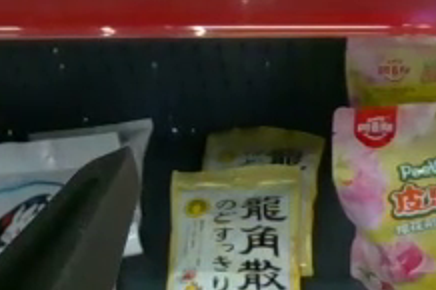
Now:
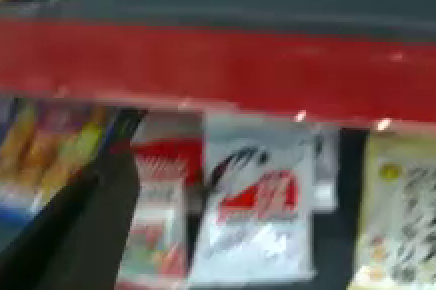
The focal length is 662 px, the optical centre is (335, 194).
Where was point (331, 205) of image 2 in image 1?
[136, 249]
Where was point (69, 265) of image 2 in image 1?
on the gripper
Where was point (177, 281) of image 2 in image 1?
out of view
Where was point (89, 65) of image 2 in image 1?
out of view
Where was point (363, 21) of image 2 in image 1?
out of view
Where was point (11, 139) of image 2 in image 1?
out of view
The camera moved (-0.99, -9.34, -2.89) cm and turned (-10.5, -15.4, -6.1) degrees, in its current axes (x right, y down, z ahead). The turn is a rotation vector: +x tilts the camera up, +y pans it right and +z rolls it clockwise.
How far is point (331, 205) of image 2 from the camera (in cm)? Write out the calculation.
In image 1: (136, 249)
Lens distortion: small
Corrected for the turn = (136, 249) rotated by (10.5, 15.4, 6.1) degrees = (321, 116)
Disparity in y = 116 - 205 = -89 px
Pixels from centre = 116 - 194 = -78 px
Depth = (focal length * move down - pixels from centre * move ahead) / disparity = (662 * (-9.34) - (-78) * (-2.89)) / (-89) = (-6183.08 - 225.42) / (-89) = -6408.5 / (-89) = 72.0 cm
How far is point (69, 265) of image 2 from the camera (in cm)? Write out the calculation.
In image 1: it moves with the camera, so can't triangulate
Estimated depth: about 9.2 cm
